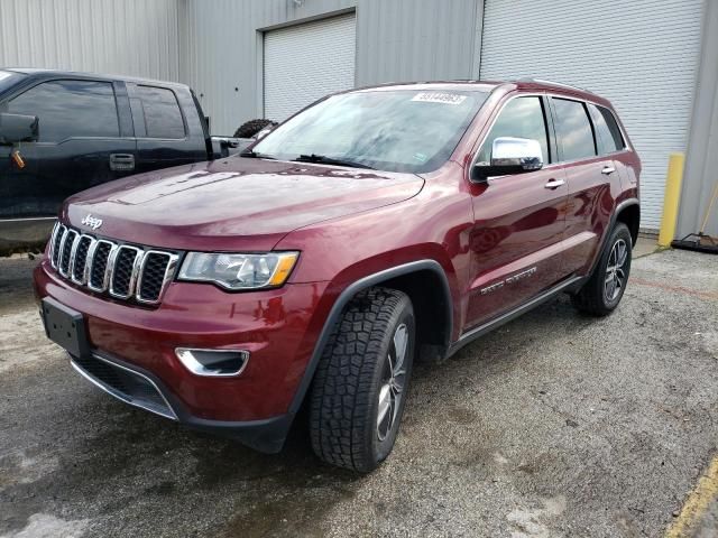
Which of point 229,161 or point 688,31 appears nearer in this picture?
point 229,161

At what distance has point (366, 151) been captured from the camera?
3.01 m

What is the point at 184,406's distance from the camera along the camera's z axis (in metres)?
2.00

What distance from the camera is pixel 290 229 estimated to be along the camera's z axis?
203 centimetres

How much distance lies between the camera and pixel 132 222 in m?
2.14

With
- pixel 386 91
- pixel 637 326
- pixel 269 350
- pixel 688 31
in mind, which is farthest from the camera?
pixel 688 31

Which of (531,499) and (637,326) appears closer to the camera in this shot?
(531,499)

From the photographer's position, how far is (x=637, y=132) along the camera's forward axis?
8859 millimetres

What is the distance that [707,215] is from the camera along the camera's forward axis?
8.23m

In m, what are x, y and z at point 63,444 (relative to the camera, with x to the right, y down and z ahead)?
(-1.34, 0.79, 2.67)

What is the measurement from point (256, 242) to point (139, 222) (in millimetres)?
474

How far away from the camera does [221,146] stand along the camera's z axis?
636 centimetres

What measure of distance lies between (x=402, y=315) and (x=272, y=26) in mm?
13733

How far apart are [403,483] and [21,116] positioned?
3.84 metres

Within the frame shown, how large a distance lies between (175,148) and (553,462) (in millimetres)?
4311

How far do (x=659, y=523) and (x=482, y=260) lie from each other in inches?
51.3

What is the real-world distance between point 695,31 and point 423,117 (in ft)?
22.8

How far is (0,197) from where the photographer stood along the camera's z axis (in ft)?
14.7

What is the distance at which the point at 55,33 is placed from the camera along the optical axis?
45.4 feet

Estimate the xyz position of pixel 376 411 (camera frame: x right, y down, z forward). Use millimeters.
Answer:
(66, 546, 2260)

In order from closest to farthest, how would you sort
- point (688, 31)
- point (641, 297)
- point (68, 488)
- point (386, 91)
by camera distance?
1. point (68, 488)
2. point (386, 91)
3. point (641, 297)
4. point (688, 31)

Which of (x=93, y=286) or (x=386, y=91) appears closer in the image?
(x=93, y=286)

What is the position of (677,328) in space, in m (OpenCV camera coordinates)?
(2.43, 0.46, 4.53)
